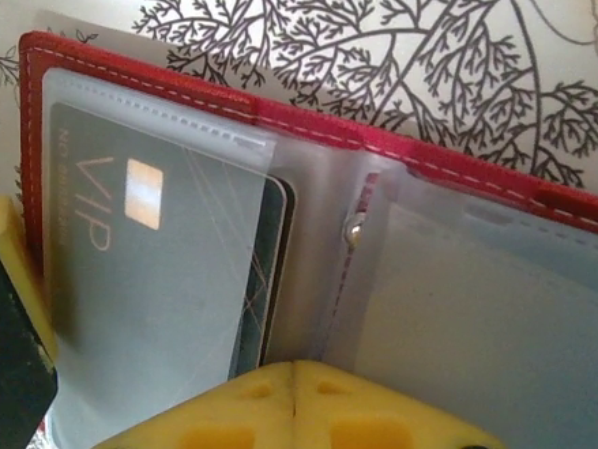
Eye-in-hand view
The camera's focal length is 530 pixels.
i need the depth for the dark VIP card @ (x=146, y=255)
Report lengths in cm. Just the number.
10.3
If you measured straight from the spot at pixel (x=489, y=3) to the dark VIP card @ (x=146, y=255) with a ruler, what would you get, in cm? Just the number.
7.3
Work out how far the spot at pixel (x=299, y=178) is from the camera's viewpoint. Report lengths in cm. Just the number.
8.3
